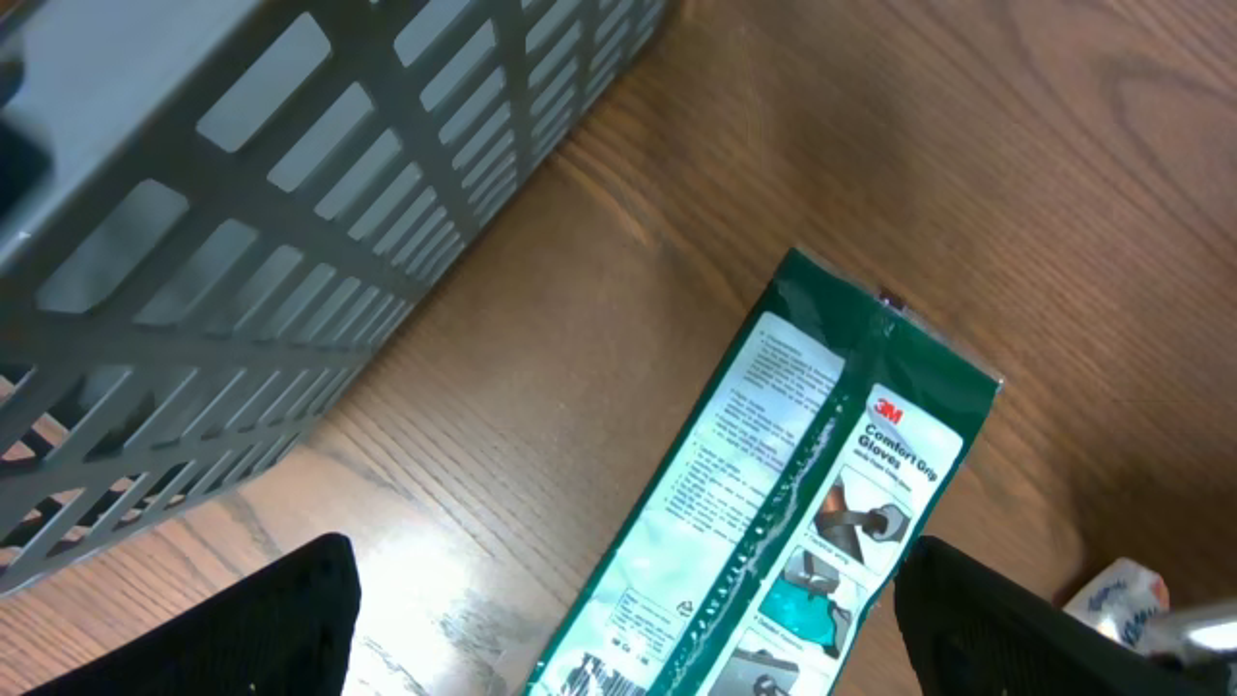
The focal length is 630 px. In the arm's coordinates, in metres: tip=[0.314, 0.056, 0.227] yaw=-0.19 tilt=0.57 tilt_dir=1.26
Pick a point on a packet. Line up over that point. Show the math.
Packet: at (822, 443)
Going straight down, the gripper lands at: (584, 463)
Gap right in the image ≈ 0.123 m
Gap up in the image ≈ 0.011 m
Image right, in the arm's axes = (cos(yaw), sin(yaw)) = (cos(-0.19), sin(-0.19)) = (0.982, -0.189)
Image up, in the arm's axes = (-sin(yaw), cos(yaw)) = (0.189, 0.982)
Move = gap right * image right + gap up * image up = 0.123 * (0.982, -0.189) + 0.011 * (0.189, 0.982) = (0.123, -0.012) m
New position = tip + move = (0.314, 0.056) + (0.123, -0.012) = (0.437, 0.044) m
Length of the move = sqrt(0.123^2 + (-0.012)^2) = 0.124 m
Lined up before the move (within 0.02 m)? 0.124 >= 0.02, so no
